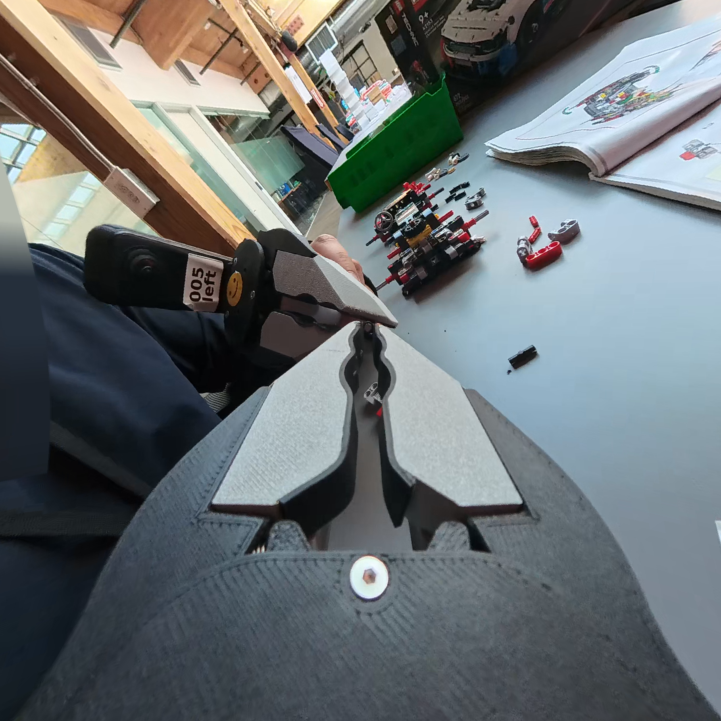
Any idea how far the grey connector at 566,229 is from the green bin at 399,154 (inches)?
20.7
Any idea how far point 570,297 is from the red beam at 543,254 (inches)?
1.9
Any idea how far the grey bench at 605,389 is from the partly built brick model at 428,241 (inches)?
8.0
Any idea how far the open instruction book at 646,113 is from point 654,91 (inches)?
2.7
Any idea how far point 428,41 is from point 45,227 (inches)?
171.0
